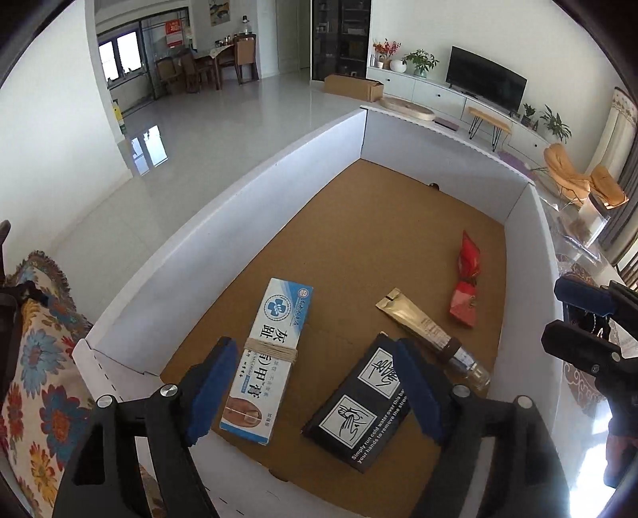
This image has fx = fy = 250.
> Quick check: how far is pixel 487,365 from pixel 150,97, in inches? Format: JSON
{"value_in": 211.9}
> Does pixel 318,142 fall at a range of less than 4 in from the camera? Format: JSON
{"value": false}
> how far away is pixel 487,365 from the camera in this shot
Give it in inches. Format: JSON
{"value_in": 7.5}
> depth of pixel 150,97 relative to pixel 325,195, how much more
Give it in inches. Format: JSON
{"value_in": 100.5}
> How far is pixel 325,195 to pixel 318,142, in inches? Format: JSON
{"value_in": 3.2}
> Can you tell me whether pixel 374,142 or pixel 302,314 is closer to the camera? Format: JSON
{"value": "pixel 302,314"}
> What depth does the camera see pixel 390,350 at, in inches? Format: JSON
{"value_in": 6.7}
